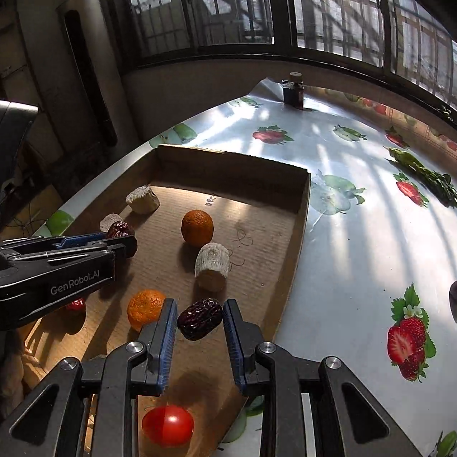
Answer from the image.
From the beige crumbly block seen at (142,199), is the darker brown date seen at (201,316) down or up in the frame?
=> Down
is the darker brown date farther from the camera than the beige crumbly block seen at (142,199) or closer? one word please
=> Closer
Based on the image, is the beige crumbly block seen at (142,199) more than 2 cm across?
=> Yes
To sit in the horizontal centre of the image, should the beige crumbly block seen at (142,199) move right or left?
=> Right
